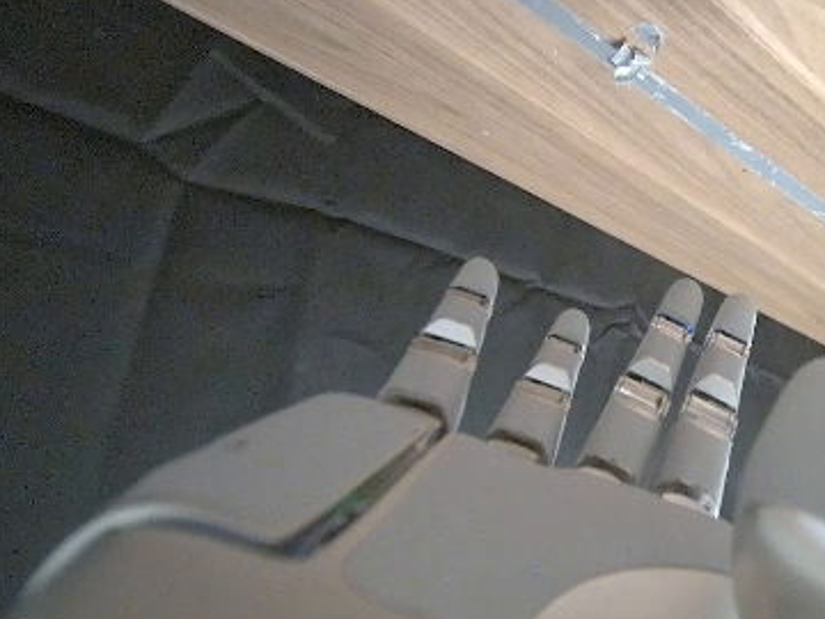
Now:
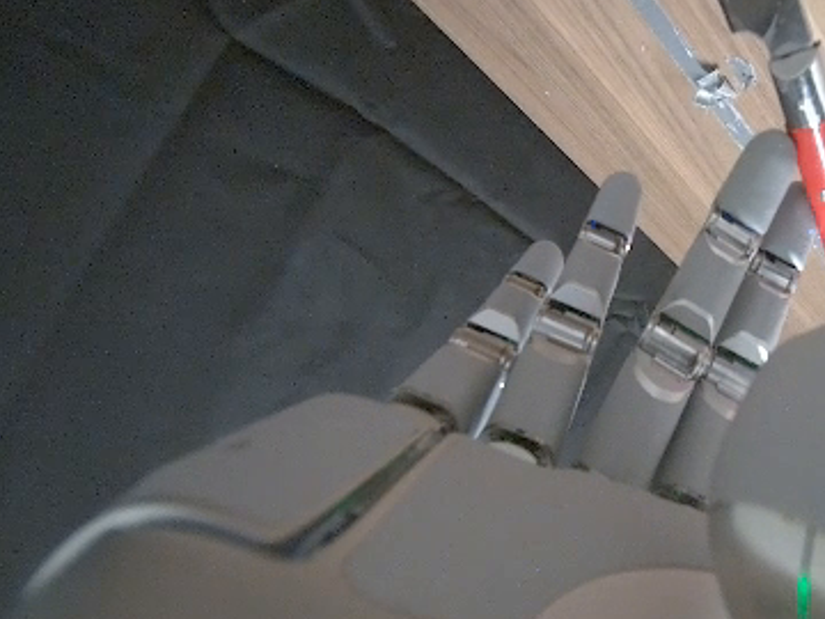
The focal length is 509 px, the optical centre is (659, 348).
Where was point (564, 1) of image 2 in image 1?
[471, 34]
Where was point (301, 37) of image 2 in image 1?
[247, 161]
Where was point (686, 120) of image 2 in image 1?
[616, 106]
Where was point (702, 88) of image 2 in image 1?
[618, 65]
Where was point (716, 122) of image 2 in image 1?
[643, 96]
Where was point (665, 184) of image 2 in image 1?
[620, 179]
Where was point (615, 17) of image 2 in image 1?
[520, 30]
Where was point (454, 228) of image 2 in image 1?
[437, 290]
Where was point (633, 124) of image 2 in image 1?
[571, 131]
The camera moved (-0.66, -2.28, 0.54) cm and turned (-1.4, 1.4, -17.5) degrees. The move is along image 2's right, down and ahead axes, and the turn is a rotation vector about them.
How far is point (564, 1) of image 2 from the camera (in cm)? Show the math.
Same point in image 1: (471, 34)
Lens distortion: small, but non-square pixels can throw off triangulation
Depth by eye ≈ 28.1 cm
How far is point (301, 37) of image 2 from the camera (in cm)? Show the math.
Same point in image 1: (247, 161)
Lens distortion: small, but non-square pixels can throw off triangulation
Depth by eye ≈ 38.8 cm
